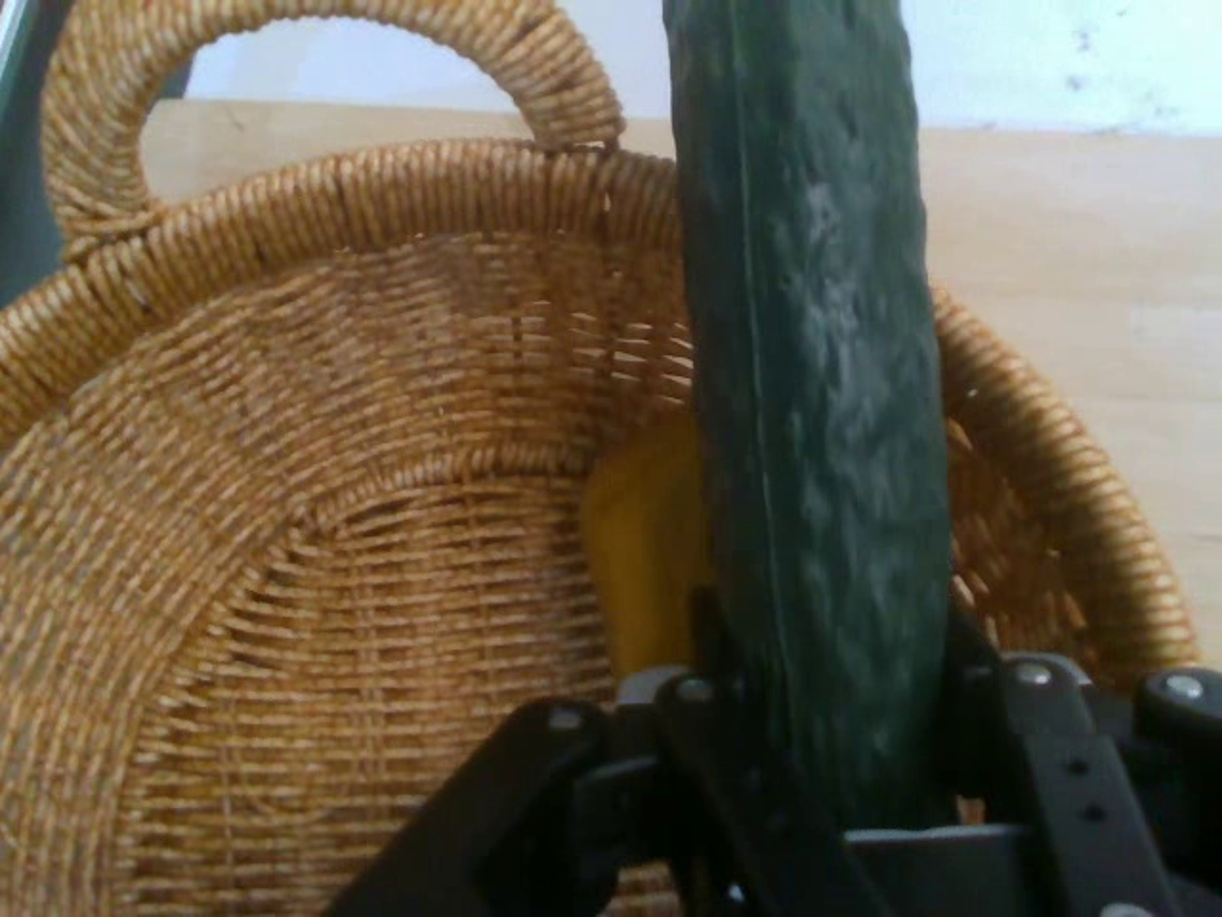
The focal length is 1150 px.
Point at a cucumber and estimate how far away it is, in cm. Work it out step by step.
Position in the image: (812, 383)
Edge pixels: (703, 420), (941, 398)
Apparent span = √((941 − 703)² + (420 − 398)²) = 239 px
True span ≈ 3.0 cm
Distance from the camera = focal length × true span / apparent span = 1150 × 3.0 / 239 = 14.4 cm
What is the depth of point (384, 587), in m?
0.260
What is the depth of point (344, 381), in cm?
25.5
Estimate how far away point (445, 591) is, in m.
0.259
